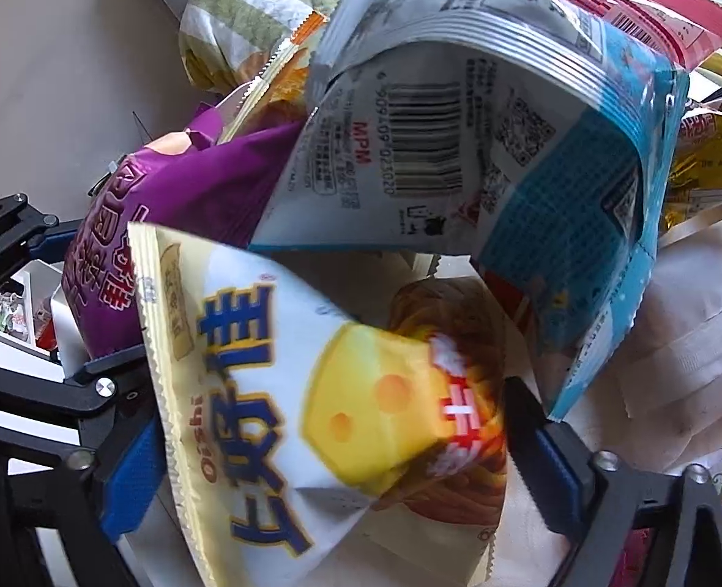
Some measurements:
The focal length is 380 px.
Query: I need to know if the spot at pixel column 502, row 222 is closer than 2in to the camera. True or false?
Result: False
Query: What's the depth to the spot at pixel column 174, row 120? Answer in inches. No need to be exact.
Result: 39
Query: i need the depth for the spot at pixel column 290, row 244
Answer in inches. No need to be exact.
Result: 4
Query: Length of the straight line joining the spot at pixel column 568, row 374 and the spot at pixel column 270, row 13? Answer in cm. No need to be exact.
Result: 84
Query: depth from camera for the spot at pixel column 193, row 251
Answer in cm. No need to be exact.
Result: 8
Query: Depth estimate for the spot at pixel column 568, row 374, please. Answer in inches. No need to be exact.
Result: 3
